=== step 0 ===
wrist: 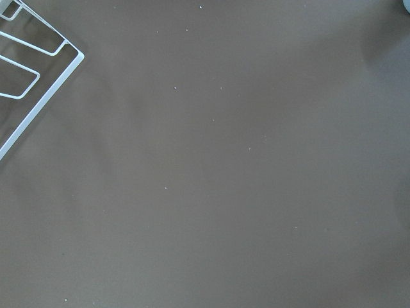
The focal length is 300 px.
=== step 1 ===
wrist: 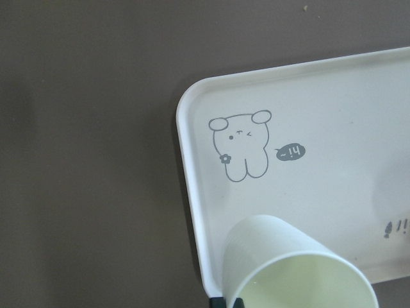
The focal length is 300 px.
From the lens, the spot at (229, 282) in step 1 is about 7 inches away.
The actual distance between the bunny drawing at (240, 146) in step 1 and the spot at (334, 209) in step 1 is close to 5 inches.
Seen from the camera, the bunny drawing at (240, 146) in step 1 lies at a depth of 11 inches.
